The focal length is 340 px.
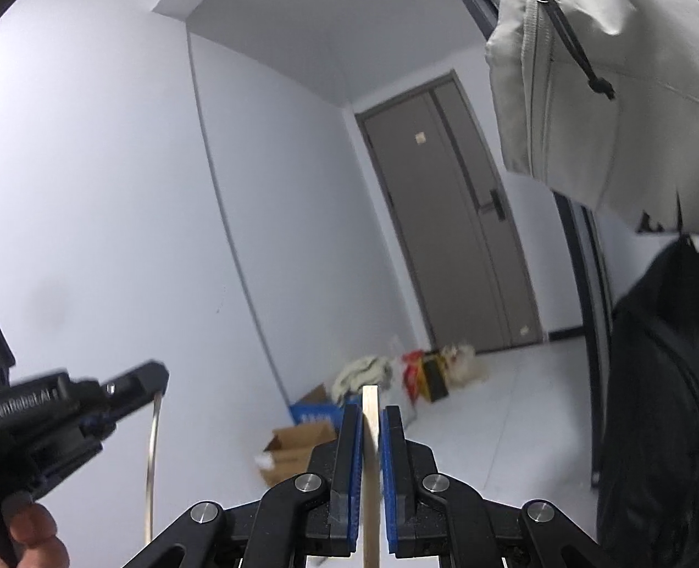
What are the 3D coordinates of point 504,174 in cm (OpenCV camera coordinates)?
(99.3, -74.9, 198.5)

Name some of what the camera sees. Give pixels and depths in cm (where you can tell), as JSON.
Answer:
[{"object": "wooden stick", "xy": [370, 495], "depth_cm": 10.7}, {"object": "grey bag", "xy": [638, 82]}]

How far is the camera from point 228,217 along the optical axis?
4.387 ft

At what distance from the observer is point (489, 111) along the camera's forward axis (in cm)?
193.1

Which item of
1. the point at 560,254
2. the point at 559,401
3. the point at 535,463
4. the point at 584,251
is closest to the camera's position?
the point at 584,251

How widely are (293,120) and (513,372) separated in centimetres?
200.8

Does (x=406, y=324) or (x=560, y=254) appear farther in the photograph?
(x=406, y=324)

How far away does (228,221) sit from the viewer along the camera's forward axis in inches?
52.56

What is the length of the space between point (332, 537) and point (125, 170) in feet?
4.240

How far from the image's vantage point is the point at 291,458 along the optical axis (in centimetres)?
98.7

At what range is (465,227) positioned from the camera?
2209mm

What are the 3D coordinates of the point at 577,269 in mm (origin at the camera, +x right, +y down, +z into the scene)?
(515, -48, 646)

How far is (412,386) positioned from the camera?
5.892 ft

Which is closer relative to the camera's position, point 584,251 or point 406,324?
point 584,251

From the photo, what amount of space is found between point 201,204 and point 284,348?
2.284ft

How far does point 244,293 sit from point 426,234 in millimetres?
1491

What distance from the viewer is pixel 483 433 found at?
1275 millimetres

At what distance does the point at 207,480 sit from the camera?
2.994 ft
